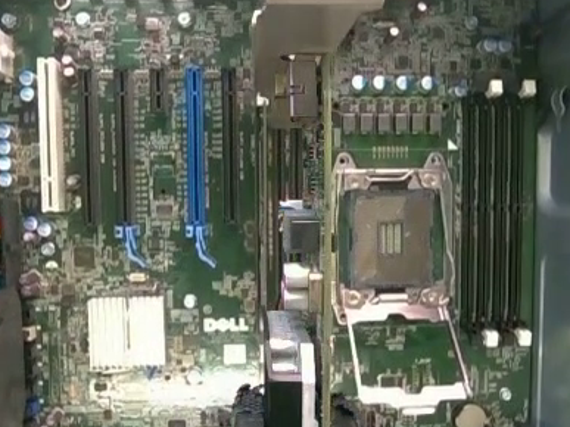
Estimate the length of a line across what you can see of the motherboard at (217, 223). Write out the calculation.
True size ≈ 30.3 cm
Endpoints: (24, 230), (531, 213)
Apparent size = √((531 − 24)² + (230 − 213)²) = 507 px
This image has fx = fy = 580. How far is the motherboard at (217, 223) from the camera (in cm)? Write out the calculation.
Depth = focal length × true size / apparent size = 580 × 30.3 / 507 = 34.7 cm
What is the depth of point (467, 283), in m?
0.354
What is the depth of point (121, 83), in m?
0.334
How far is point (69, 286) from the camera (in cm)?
34.1
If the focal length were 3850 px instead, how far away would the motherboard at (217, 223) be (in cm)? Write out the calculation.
Depth = focal length × true size / apparent size = 3850 × 30.3 / 507 = 230.1 cm
